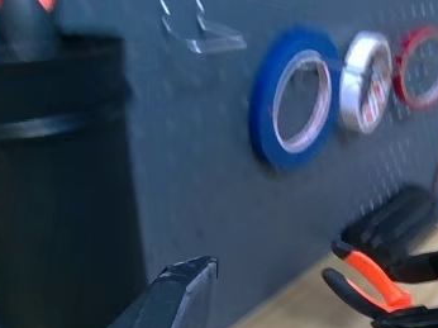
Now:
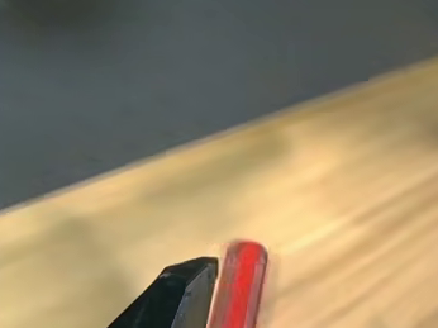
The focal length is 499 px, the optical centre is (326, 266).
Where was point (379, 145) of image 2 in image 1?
out of view
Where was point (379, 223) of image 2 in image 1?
out of view
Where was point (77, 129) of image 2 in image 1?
out of view
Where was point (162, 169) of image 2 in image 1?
out of view
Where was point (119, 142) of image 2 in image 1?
out of view
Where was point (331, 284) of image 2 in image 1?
out of view
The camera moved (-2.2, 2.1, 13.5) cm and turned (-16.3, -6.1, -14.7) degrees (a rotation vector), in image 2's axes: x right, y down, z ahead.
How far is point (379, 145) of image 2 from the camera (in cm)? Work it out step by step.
Match in image 1: out of view, so can't triangulate
Depth by eye ≈ 34.8 cm
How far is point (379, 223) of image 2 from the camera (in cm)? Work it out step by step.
Match in image 1: out of view, so can't triangulate
Depth by eye ≈ 31.0 cm
